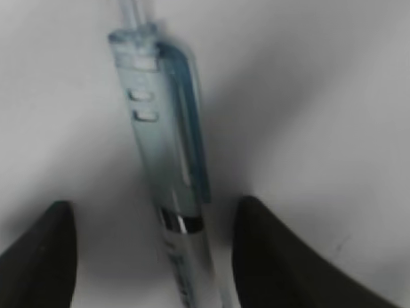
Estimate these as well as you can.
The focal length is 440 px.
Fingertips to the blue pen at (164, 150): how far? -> It's 1.3 in.
